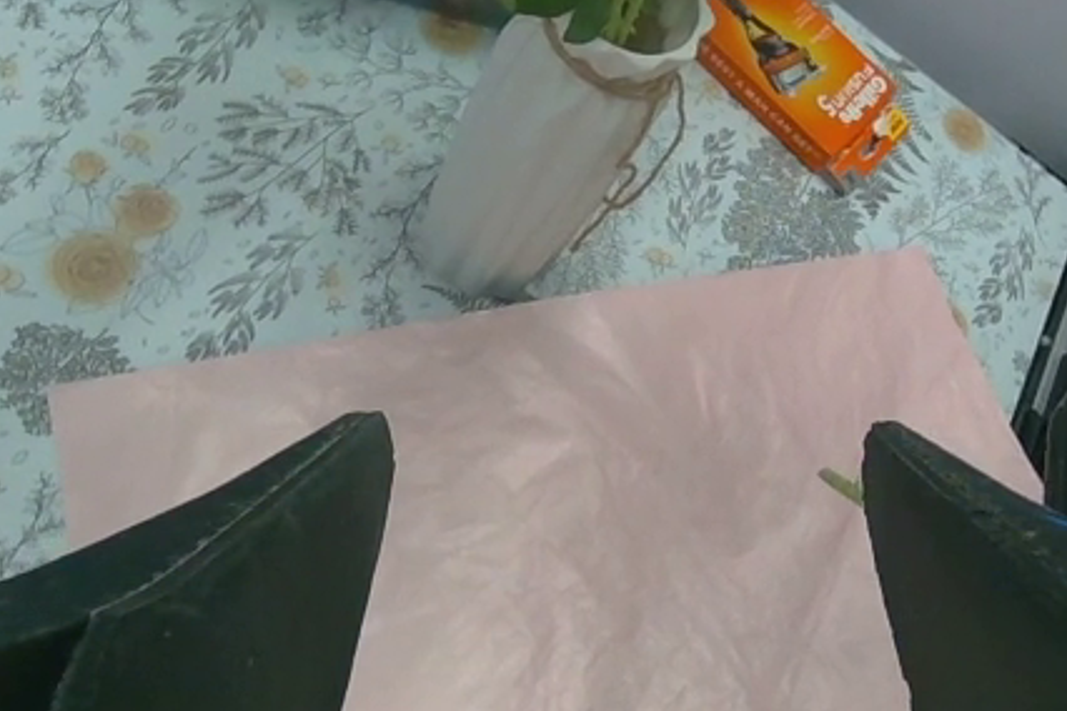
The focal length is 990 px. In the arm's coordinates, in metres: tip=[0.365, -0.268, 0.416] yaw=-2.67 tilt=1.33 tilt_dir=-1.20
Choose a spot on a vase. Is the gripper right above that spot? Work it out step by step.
Vase: pixel (559, 111)
Spot straight below the gripper: (332, 665)
Gap right in the picture ≈ 0.042 m
Gap up in the picture ≈ 0.202 m
Picture right, in the arm's axes = (cos(yaw), sin(yaw)) = (cos(-2.67), sin(-2.67)) = (-0.891, -0.454)
Picture up, in the arm's axes = (-sin(yaw), cos(yaw)) = (0.454, -0.891)
Move = gap right × picture right + gap up × picture up = 0.042 × (-0.891, -0.454) + 0.202 × (0.454, -0.891) = (0.054, -0.199) m
Target = tip + move = (0.365, -0.268) + (0.054, -0.199) = (0.419, -0.467) m
Length of the move = √(0.054² + (-0.199)²) = 0.206 m
Lined up (within 0.02 m)? 0.206 ≥ 0.02, so no
